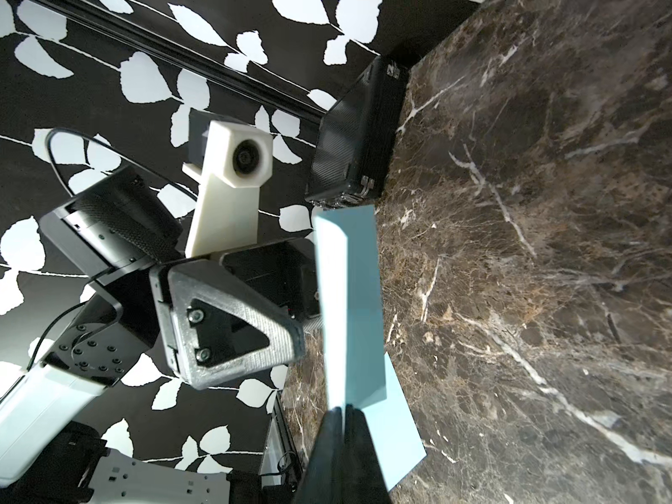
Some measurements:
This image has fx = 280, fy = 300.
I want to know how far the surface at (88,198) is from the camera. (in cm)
Close to 18 centimetres.
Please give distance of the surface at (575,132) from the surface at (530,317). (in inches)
That's roughly 5 inches.
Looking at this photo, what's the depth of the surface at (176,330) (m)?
0.15 metres, roughly.
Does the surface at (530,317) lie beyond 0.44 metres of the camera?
No
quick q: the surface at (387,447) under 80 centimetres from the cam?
Yes
